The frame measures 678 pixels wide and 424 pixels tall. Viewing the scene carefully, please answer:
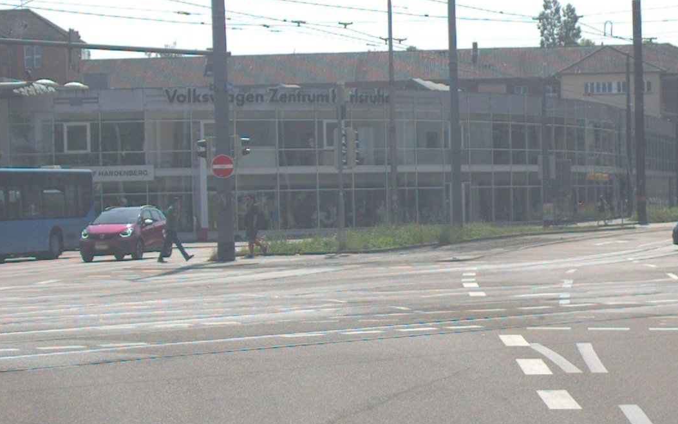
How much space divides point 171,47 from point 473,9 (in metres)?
22.9

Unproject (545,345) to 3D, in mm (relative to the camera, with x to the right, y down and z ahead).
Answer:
(2107, 1350, 22530)

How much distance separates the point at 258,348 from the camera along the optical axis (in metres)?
22.4

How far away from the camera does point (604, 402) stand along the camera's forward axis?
17.3 meters

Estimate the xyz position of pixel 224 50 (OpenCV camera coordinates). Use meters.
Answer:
(-2.94, -4.13, 56.93)

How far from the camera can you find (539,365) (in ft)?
67.0

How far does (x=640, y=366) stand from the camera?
20.3 meters

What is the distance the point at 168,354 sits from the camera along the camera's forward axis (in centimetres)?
2180

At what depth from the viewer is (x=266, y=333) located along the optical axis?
25.0 m

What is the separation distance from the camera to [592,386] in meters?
18.5

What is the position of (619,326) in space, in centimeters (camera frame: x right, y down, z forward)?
(319, 130, 2509)

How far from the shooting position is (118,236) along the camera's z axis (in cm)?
6294

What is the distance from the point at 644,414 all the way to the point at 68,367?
627 centimetres

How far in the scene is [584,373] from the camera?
19.6m
